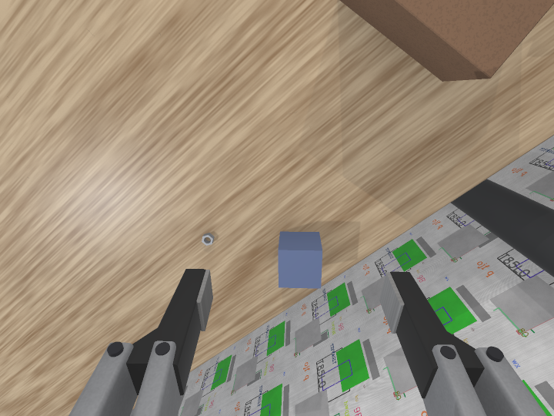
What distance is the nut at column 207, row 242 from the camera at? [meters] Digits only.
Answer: 0.385
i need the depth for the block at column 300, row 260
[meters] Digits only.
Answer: 0.338
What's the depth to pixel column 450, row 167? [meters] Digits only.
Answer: 0.342
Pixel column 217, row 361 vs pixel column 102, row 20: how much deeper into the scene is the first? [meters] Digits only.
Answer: 0.800
